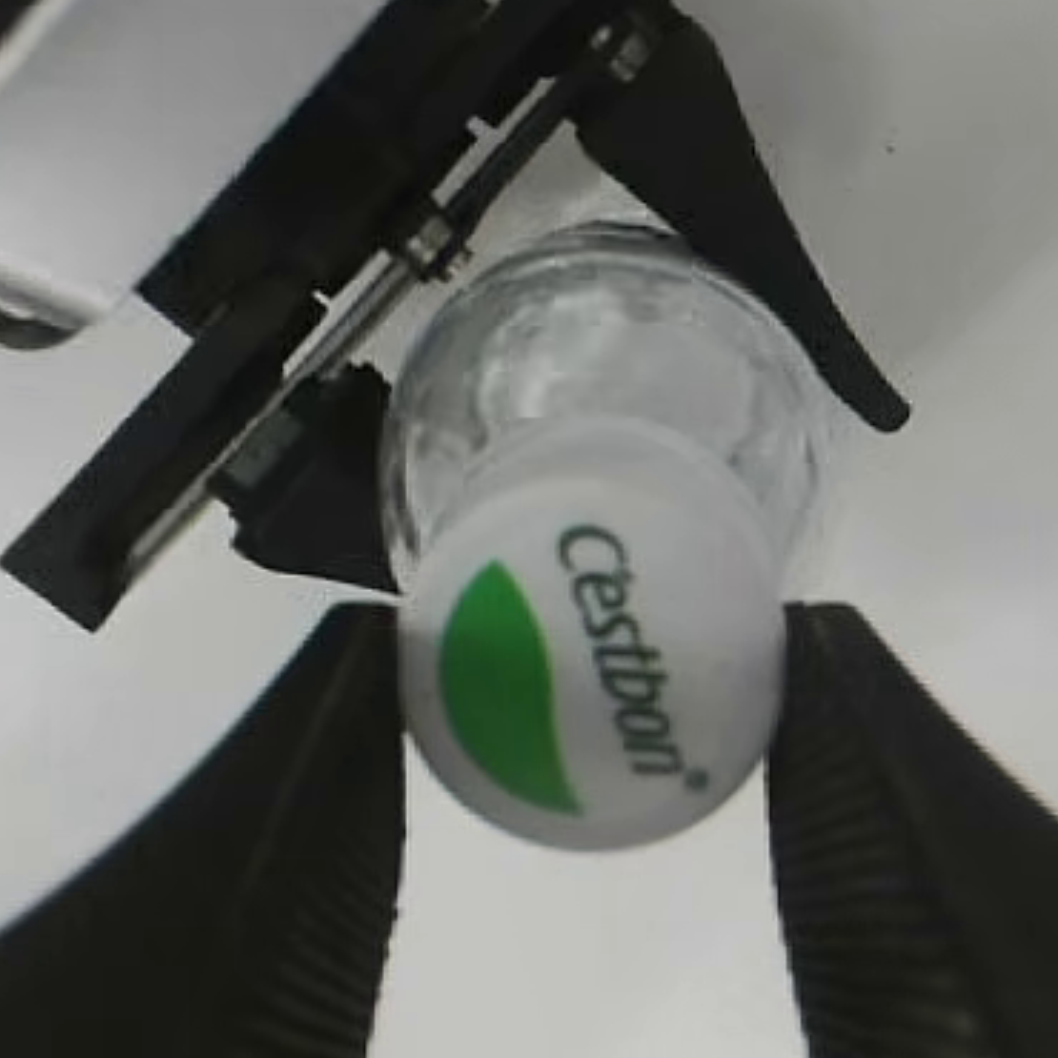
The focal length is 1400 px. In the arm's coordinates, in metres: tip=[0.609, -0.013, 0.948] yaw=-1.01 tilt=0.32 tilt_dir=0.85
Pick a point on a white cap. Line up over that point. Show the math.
White cap: at (590, 627)
Where the gripper would land: (594, 708)
Gap right in the image ≈ 0.002 m
Gap up in the image ≈ 0.012 m
Image right, in the arm's axes = (cos(yaw), sin(yaw)) = (cos(-1.01), sin(-1.01)) = (0.532, -0.847)
Image up, in the arm's axes = (-sin(yaw), cos(yaw)) = (0.847, 0.532)
Move = gap right * image right + gap up * image up = 0.002 * (0.532, -0.847) + 0.012 * (0.847, 0.532) = (0.011, 0.005) m
New position = tip + move = (0.609, -0.013) + (0.011, 0.005) = (0.620, -0.008) m
Length of the move = sqrt(0.011^2 + 0.005^2) = 0.012 m
Lined up before moving (within 0.02 m)? 0.012 < 0.02, so yes
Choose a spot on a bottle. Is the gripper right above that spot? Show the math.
Bottle: at (610, 427)
Where the gripper would land: (594, 708)
Gap right in the image ≈ 0.002 m
Gap up in the image ≈ 0.025 m
Image right, in the arm's axes = (cos(yaw), sin(yaw)) = (cos(-1.01), sin(-1.01)) = (0.532, -0.847)
Image up, in the arm's axes = (-sin(yaw), cos(yaw)) = (0.847, 0.532)
Move = gap right * image right + gap up * image up = 0.002 * (0.532, -0.847) + 0.025 * (0.847, 0.532) = (0.022, 0.012) m
New position = tip + move = (0.609, -0.013) + (0.022, 0.012) = (0.631, -0.001) m
Length of the move = sqrt(0.022^2 + 0.012^2) = 0.025 m
Lined up (within 0.02 m)? 0.025 >= 0.02, so no
